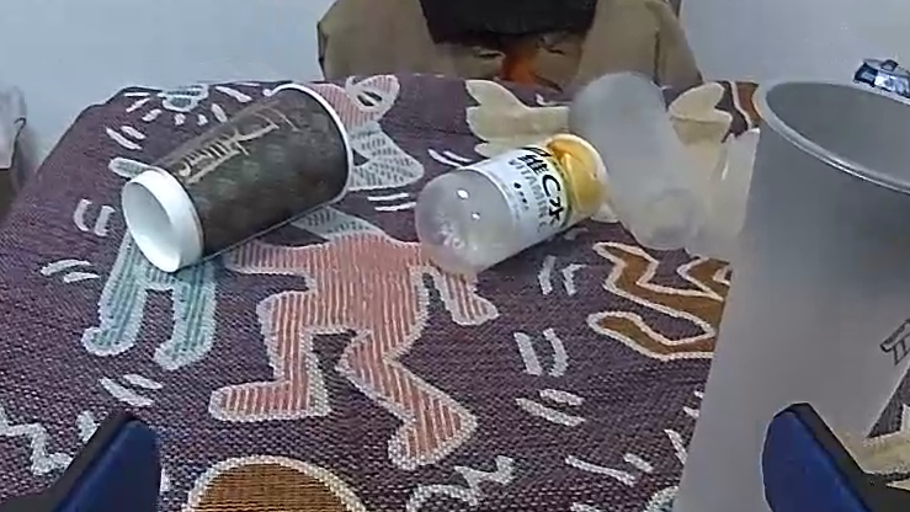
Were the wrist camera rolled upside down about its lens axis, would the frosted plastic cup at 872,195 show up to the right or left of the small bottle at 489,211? left
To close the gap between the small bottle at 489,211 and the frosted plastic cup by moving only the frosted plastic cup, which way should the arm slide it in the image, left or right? left
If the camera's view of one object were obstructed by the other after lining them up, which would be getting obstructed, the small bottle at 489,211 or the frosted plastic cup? the small bottle
